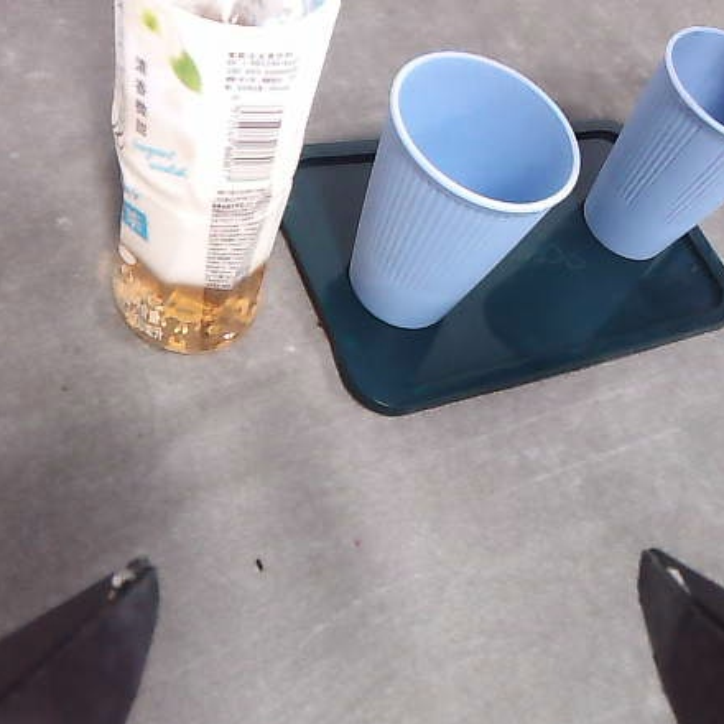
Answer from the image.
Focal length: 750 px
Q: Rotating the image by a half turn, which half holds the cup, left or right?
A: left
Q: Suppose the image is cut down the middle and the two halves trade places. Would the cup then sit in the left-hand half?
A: yes
